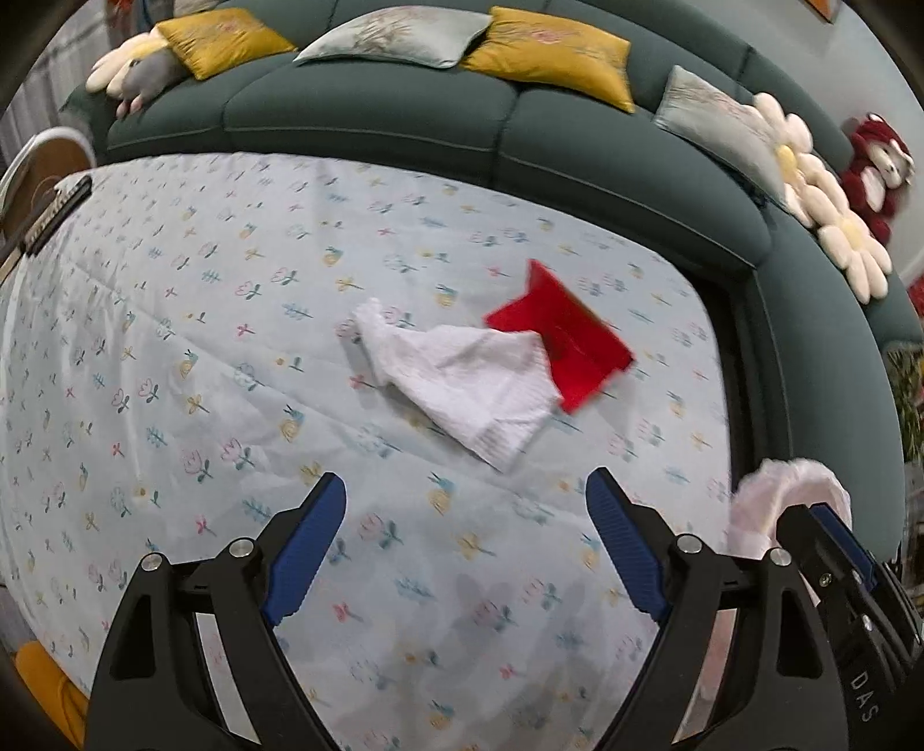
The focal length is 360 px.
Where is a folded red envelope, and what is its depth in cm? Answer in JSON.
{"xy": [563, 341], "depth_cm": 24.7}
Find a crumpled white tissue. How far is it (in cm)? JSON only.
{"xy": [468, 387], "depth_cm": 21.7}
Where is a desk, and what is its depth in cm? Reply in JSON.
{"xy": [174, 324], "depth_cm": 20.6}
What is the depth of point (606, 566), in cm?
18.2
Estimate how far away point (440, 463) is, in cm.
19.8
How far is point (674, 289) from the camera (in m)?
0.306
